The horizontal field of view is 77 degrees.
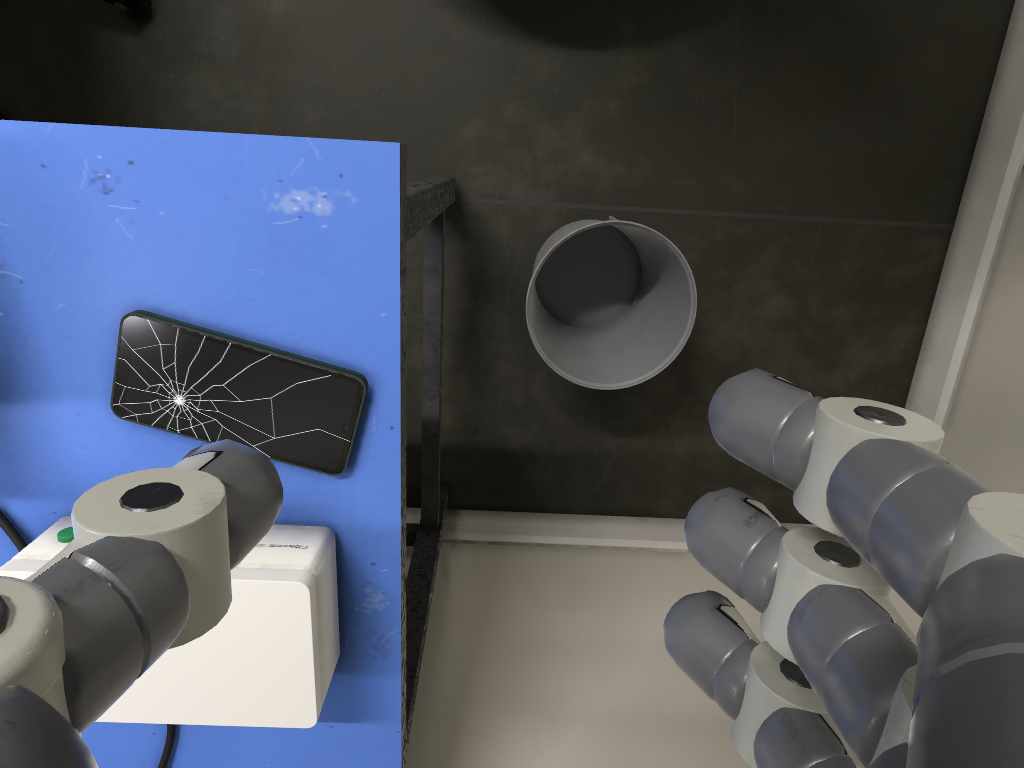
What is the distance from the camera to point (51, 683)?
0.09 m

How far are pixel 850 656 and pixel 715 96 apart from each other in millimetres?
1122

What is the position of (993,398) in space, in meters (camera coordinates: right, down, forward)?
(0.780, 0.023, 1.048)

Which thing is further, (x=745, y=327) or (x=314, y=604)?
(x=745, y=327)

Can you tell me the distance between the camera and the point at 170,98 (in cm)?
105.6

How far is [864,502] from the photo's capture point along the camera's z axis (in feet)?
0.35

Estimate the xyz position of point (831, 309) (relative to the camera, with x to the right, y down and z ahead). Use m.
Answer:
(0.585, -0.136, 1.185)

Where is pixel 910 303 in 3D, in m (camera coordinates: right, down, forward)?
(0.728, -0.147, 1.183)

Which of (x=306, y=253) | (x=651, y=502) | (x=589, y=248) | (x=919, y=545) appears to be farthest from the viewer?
(x=651, y=502)

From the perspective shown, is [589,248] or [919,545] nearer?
[919,545]

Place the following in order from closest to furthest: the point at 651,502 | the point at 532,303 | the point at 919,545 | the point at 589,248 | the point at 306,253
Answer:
the point at 919,545, the point at 306,253, the point at 532,303, the point at 589,248, the point at 651,502

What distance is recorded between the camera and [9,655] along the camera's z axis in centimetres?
8.2

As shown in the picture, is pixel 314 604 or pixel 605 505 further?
pixel 605 505

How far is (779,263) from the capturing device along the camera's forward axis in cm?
115.6

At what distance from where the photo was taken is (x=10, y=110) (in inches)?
41.69

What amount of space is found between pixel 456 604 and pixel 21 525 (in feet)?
2.31

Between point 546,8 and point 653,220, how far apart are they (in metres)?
0.38

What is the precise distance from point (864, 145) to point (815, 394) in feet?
1.47

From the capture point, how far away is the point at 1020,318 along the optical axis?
1.00 metres

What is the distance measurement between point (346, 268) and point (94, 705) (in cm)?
32.2

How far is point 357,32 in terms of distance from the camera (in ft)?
3.37

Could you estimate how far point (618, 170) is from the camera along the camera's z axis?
1101mm

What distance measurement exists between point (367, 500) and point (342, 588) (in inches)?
2.98
